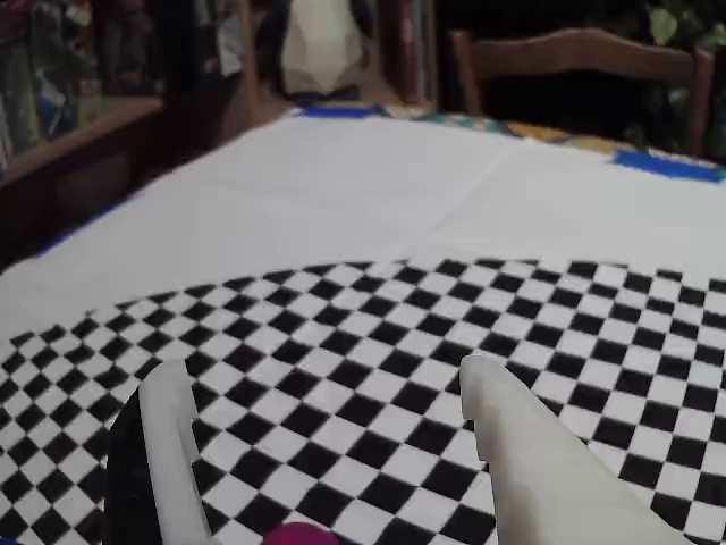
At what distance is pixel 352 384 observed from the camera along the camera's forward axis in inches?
12.65

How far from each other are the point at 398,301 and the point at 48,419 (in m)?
0.233

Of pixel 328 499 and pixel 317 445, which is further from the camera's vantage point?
pixel 317 445

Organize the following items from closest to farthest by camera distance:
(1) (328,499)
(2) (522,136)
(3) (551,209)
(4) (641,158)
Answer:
(1) (328,499), (3) (551,209), (4) (641,158), (2) (522,136)

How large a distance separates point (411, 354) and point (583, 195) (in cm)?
24.4

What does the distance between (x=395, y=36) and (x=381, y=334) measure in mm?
1057

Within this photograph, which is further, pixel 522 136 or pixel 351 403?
pixel 522 136

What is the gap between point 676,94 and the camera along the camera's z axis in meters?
0.884

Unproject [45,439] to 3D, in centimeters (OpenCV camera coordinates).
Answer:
(-20.3, 9.6, 27.8)

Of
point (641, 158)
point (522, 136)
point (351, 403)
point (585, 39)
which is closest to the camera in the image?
point (351, 403)

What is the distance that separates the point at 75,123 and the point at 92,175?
226mm

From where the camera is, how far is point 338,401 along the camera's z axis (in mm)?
311

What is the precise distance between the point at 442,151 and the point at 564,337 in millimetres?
299

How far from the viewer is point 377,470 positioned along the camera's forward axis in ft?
0.884

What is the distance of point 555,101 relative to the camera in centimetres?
107.7

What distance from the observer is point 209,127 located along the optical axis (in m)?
1.274

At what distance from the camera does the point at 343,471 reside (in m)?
0.269

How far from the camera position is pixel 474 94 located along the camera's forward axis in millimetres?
765

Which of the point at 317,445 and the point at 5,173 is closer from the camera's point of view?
the point at 317,445

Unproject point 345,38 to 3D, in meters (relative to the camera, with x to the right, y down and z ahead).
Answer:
(-0.134, -0.489, 1.244)

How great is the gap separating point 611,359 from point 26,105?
0.971 metres

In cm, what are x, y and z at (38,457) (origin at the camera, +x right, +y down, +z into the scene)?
(-20.3, 10.3, 26.6)

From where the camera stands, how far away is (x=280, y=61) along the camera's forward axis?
4.109 ft
